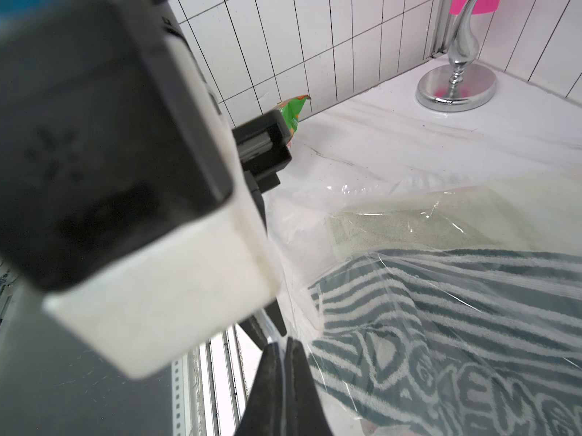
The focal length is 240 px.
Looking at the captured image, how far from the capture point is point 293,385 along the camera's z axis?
0.233ft

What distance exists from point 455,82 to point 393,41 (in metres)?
0.22

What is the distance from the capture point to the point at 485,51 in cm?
61.5

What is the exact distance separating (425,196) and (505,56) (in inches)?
16.46

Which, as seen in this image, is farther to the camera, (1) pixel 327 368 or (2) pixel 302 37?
(2) pixel 302 37

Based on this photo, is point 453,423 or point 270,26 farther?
point 270,26

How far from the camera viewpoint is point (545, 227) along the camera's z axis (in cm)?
37.5

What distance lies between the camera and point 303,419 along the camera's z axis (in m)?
0.06

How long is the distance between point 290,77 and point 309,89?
0.220 feet

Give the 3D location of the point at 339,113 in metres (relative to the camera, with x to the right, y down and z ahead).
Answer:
(0.126, -0.256, 0.649)

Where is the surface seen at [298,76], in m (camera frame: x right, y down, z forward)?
(0.019, -0.349, 0.645)

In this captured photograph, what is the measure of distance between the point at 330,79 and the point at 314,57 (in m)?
0.07

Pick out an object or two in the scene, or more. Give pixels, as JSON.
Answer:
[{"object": "bag", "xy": [416, 227]}]

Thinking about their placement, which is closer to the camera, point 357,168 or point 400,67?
point 357,168

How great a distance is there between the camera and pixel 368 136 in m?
0.57

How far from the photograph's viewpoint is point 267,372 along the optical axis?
0.250 feet

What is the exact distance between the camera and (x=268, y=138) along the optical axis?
123 mm

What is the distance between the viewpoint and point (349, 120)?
62.3 cm
